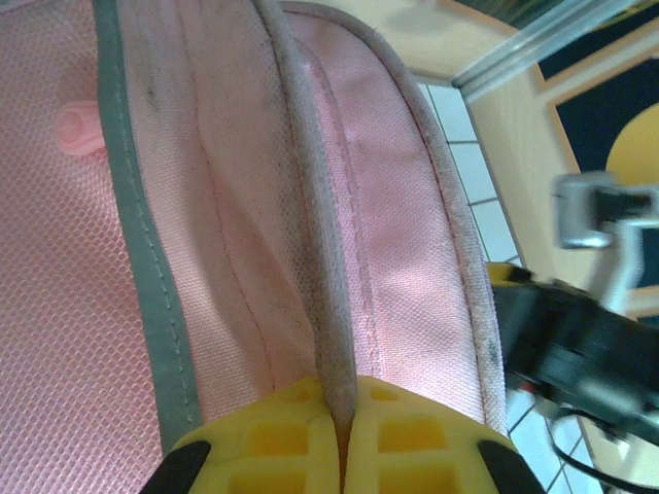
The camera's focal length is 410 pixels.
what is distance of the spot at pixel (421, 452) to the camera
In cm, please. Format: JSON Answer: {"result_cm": 6.2}
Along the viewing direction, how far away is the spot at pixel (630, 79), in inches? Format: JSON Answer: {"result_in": 22.5}
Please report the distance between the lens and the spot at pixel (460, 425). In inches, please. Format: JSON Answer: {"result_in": 2.7}
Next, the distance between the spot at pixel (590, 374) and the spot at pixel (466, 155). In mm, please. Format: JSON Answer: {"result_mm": 510}
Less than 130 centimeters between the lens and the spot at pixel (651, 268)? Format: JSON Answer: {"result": true}
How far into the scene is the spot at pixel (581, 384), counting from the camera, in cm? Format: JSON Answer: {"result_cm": 19.3}
